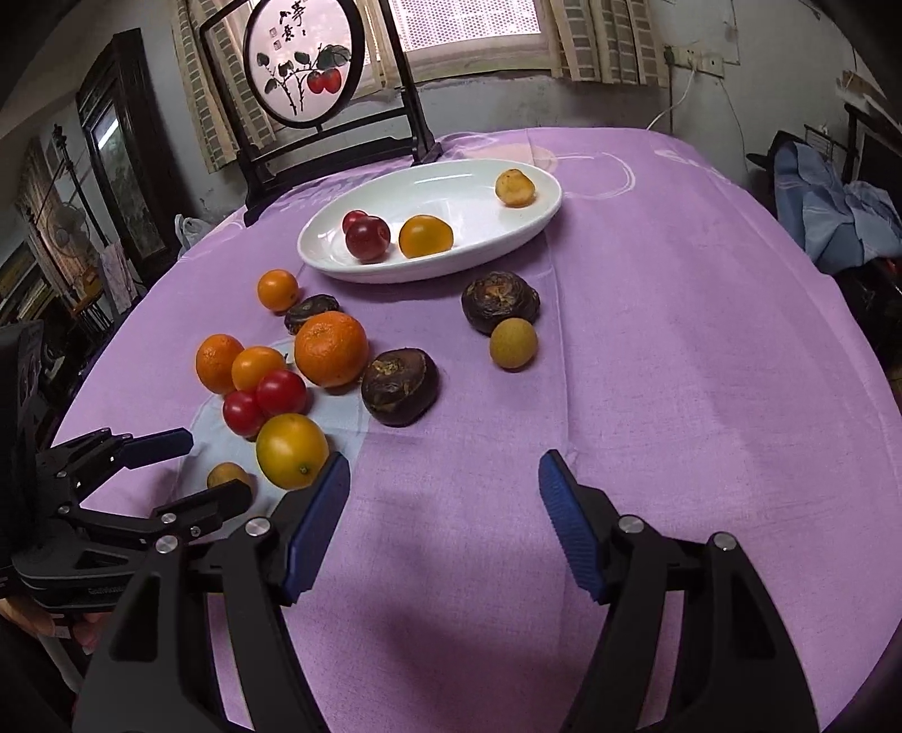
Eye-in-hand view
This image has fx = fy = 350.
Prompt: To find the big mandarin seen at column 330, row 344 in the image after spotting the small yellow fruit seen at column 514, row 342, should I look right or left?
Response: Left.

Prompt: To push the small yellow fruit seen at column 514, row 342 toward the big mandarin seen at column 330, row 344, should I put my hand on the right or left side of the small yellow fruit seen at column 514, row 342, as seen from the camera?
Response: Right.

